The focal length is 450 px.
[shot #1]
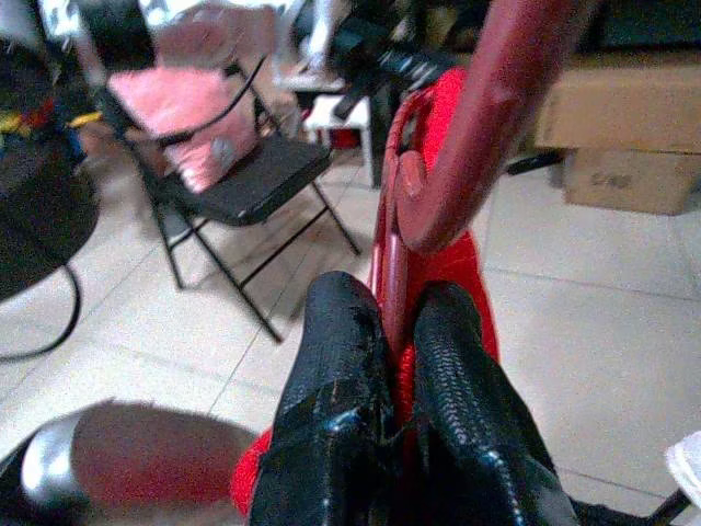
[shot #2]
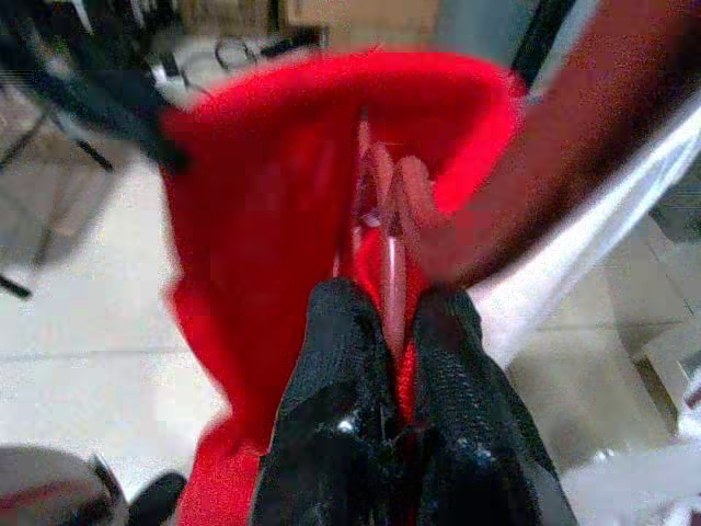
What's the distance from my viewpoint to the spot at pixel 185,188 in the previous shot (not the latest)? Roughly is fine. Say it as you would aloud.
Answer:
one hundred twelve centimetres
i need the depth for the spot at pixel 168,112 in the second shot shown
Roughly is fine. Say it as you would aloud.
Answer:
seventeen centimetres
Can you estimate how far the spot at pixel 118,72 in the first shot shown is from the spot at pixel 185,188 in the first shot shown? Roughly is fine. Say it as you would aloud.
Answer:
eighty-five centimetres
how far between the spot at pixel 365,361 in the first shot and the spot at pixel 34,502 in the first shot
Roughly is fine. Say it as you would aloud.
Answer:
thirty centimetres
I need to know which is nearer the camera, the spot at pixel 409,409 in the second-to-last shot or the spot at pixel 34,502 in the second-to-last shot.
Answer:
the spot at pixel 409,409 in the second-to-last shot
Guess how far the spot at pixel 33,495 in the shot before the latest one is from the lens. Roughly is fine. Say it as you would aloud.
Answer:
twenty-six centimetres
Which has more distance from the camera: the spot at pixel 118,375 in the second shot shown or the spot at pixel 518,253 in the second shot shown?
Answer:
the spot at pixel 118,375 in the second shot shown
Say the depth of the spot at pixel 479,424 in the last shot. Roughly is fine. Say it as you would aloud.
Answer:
six centimetres
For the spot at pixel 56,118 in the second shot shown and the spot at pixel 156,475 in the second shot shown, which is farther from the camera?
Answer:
the spot at pixel 156,475 in the second shot shown
